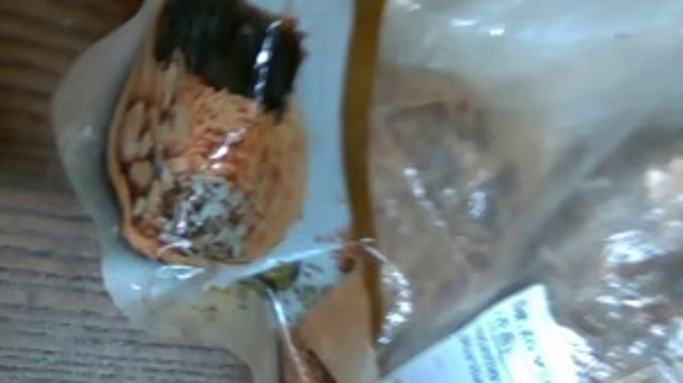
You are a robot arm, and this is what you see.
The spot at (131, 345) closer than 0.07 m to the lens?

No.

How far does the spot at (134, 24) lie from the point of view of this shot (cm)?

10 cm.

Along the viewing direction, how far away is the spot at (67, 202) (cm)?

13 cm.

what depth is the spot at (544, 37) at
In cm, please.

12 cm.

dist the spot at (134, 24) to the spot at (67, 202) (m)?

0.04 m.

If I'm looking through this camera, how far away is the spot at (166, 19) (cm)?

10 cm.

